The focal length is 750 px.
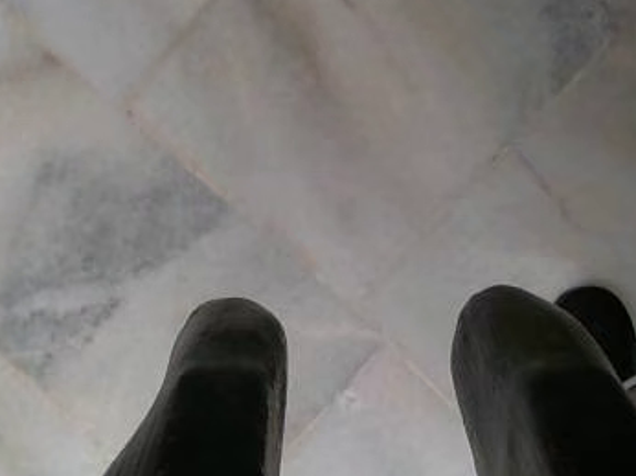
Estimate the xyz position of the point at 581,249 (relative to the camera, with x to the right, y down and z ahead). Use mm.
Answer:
(225, 10, 637)

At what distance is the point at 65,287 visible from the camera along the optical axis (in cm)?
70.7

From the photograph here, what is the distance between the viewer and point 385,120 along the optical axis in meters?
0.664

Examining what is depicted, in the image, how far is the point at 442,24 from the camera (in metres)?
0.659

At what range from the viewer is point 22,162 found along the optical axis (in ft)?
2.346

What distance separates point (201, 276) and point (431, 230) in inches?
8.35

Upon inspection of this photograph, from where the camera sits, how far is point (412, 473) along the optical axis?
0.652m

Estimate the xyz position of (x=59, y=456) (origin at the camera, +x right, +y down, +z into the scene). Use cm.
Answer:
(-24.9, 21.1, 70.6)

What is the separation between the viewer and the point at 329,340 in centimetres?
66.5

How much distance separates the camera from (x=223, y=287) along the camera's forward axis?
26.78 inches

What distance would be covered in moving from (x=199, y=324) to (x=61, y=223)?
65.3 centimetres

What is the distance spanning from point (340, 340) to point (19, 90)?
38.6 cm

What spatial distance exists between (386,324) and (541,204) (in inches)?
6.63

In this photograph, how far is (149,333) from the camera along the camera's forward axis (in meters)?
0.692

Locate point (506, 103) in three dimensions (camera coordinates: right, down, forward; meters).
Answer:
(0.162, -0.115, 0.650)

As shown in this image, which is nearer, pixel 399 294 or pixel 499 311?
pixel 499 311

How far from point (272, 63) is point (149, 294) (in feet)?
0.786

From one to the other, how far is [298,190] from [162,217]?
13.0cm

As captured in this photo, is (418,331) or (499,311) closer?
(499,311)

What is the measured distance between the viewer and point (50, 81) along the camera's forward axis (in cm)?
71.2
